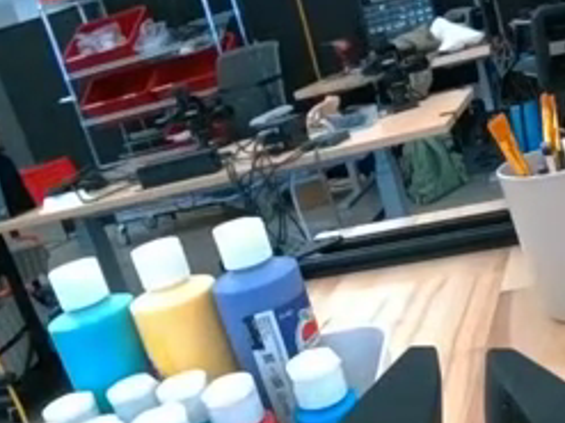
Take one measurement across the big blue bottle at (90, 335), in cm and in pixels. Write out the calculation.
Physical span ≈ 4.4 cm
Opposite edges: (55, 348), (131, 322)
Span in the image = √((131 − 55)² + (348 − 322)²) = 80 px
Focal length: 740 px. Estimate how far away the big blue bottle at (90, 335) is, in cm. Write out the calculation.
Depth = focal length × physical span ÷ span in the image = 740 × 4.4 ÷ 80 = 40.7 cm
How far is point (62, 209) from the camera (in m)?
2.36
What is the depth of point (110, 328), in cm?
40.7
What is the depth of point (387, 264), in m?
0.81
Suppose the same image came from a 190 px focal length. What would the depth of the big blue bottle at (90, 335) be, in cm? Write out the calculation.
Depth = focal length × physical span ÷ span in the image = 190 × 4.4 ÷ 80 = 10.5 cm
